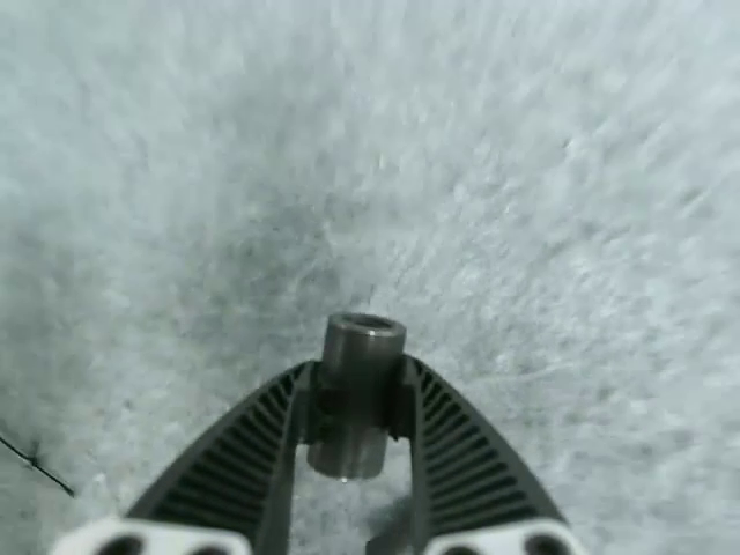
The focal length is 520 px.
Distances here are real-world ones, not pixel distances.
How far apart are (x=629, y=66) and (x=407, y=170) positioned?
10.5 centimetres

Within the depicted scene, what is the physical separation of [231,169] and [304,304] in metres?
0.087

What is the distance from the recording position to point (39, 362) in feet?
0.948

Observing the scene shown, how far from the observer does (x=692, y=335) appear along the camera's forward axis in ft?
0.657

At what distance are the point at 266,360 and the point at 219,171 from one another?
105 mm

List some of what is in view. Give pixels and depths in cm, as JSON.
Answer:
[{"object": "grey desk", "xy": [555, 174], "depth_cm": 22.7}]

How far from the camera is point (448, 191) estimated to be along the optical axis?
24.0cm

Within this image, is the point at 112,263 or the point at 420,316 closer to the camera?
the point at 420,316

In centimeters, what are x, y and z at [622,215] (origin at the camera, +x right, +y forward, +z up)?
(9.9, 21.6, 2.6)

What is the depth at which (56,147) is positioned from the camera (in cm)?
31.7

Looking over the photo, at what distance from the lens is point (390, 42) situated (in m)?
0.263

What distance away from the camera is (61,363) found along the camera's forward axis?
284mm

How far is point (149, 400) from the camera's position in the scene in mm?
264

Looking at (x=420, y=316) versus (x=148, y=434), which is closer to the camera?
(x=420, y=316)

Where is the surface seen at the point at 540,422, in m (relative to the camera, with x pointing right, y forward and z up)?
(0.063, 0.210, -0.058)

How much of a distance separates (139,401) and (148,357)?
0.073ft

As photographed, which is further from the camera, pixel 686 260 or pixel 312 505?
pixel 312 505

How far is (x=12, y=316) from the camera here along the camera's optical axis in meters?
0.301
